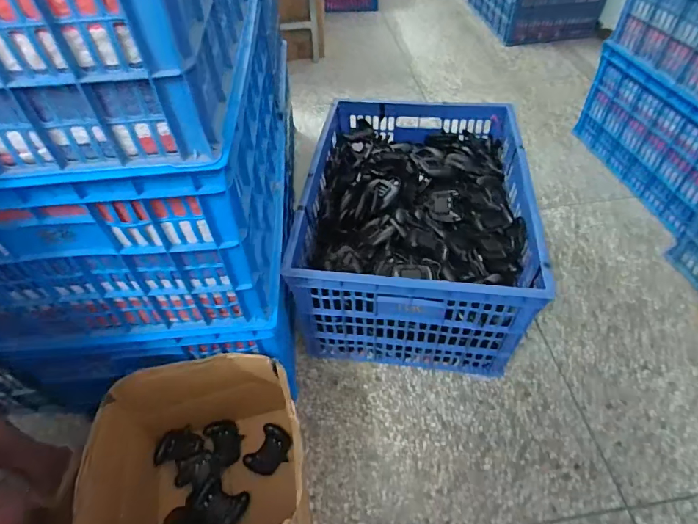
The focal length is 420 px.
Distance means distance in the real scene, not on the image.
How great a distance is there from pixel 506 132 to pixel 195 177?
118.3 centimetres

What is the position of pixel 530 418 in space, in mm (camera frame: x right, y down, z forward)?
(511, 441, 1204)

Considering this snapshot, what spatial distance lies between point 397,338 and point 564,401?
533 millimetres

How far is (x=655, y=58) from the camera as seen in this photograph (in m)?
1.561

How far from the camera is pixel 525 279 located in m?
1.103

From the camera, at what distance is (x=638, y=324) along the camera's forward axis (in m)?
1.400

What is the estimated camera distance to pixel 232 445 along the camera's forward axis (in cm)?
114.1

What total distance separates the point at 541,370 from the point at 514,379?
0.088 m

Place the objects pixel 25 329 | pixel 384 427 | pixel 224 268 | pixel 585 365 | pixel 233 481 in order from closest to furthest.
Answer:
1. pixel 224 268
2. pixel 25 329
3. pixel 233 481
4. pixel 384 427
5. pixel 585 365

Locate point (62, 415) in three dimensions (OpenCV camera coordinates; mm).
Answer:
(-823, 439, 1203)

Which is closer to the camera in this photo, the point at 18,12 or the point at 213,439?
the point at 18,12

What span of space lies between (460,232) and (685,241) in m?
1.001

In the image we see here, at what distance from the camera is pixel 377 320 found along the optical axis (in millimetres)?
1154

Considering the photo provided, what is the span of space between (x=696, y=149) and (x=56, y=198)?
1868 millimetres

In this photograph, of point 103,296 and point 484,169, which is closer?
point 103,296

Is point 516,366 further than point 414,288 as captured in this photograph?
Yes

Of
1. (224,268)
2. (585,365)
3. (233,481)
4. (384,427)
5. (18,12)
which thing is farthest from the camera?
(585,365)

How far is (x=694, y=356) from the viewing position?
137.3 centimetres

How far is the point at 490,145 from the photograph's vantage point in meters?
1.487

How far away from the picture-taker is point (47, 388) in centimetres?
116.2

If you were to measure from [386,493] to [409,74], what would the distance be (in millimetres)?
2376

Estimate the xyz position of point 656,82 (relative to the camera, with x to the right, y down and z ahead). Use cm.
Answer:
(113.5, -66.3, 157.8)

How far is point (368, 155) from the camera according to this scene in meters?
1.430
